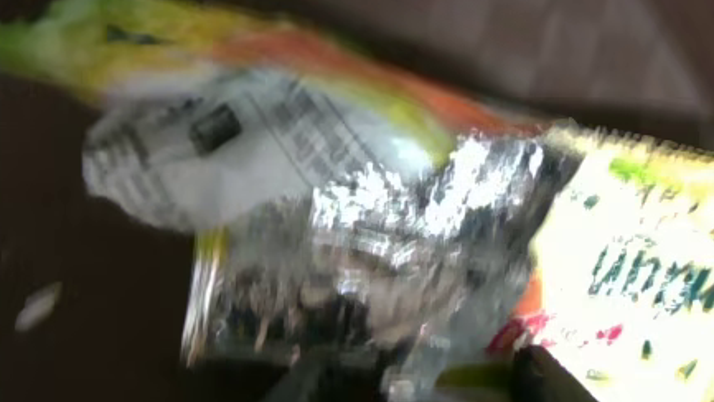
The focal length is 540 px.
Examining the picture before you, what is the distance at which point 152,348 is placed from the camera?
3.88 inches

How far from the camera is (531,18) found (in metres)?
0.11

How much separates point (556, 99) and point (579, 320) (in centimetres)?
4.4

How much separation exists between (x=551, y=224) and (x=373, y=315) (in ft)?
0.12

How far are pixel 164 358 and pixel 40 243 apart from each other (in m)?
0.03

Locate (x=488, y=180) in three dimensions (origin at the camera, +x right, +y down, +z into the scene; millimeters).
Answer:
(23, -4, 92)

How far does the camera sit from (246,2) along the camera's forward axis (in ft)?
0.34

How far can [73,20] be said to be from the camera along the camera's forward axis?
0.330 ft

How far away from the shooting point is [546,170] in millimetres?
91

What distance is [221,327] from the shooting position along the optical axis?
97 millimetres

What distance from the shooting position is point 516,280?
9.3cm

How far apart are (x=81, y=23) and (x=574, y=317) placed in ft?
0.34

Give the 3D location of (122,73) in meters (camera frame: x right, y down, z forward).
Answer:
(-0.040, -0.022, 0.097)

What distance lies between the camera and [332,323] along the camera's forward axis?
9.5cm

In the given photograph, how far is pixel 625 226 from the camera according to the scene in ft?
0.30

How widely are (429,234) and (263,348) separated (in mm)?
35

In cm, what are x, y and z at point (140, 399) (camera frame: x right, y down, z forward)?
(-3.6, 3.4, 9.8)

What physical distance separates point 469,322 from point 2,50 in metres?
0.10
